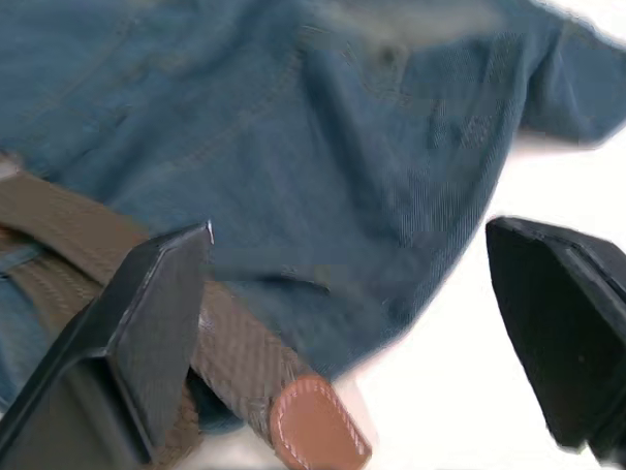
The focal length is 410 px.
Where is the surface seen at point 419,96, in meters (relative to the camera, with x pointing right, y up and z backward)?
(0.061, 0.079, -0.228)

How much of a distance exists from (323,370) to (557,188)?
0.505 ft

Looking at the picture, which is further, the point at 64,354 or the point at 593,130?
the point at 593,130

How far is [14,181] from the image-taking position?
20.6 centimetres

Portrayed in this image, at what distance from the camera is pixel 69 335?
0.205 feet

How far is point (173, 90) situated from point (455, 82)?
0.19m

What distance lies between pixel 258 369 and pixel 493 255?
83mm

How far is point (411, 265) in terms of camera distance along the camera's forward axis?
0.559 feet

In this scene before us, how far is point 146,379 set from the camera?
0.220 ft

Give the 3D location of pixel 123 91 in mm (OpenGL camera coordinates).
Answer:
(-137, 104, -289)

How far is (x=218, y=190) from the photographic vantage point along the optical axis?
0.21 meters

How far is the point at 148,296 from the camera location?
6.7 centimetres

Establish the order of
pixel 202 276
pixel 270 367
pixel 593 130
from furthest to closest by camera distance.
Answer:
pixel 593 130 > pixel 270 367 > pixel 202 276

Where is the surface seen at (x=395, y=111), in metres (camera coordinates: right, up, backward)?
(0.046, 0.069, -0.222)

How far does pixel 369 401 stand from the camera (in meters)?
0.15

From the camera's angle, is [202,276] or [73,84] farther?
[73,84]

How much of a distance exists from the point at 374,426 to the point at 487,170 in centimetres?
11.9

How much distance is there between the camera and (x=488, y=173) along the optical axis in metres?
0.18

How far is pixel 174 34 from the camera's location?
1.082 feet

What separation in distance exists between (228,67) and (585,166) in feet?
0.77

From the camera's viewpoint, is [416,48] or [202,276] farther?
[416,48]

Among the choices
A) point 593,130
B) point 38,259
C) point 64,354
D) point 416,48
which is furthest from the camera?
point 416,48

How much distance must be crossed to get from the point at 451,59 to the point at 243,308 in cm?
19.0
